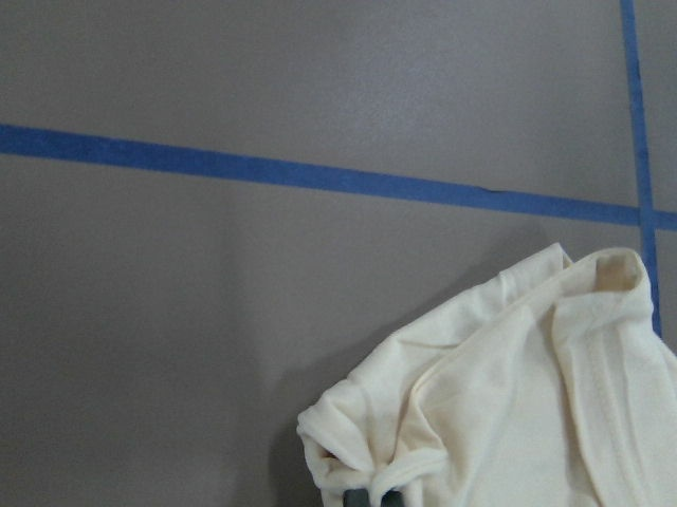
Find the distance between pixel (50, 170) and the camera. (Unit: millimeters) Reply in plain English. Approximately 174 millimetres.
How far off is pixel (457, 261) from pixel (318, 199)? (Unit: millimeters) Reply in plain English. roughly 68 millimetres
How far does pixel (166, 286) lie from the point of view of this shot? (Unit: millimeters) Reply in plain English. Its depth is about 180 millimetres.
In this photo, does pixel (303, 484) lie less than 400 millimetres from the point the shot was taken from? yes
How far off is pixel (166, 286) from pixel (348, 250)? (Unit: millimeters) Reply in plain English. Roughly 73 millimetres.
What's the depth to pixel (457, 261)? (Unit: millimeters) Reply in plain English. The camera is 220 millimetres from pixel (457, 261).
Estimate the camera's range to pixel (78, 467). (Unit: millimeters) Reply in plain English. 163 millimetres.
